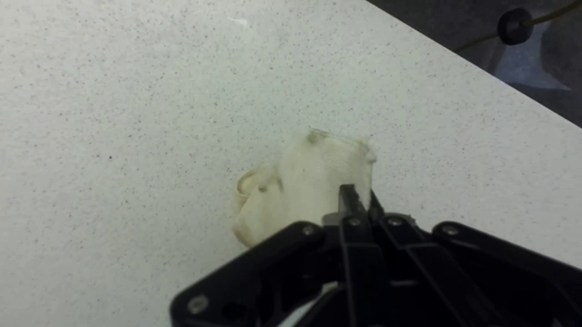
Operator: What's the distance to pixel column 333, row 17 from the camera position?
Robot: Approximately 0.320 m.
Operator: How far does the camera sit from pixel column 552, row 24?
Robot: Looks like 1.248 m.
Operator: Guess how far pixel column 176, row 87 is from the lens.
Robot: Around 0.320 m.
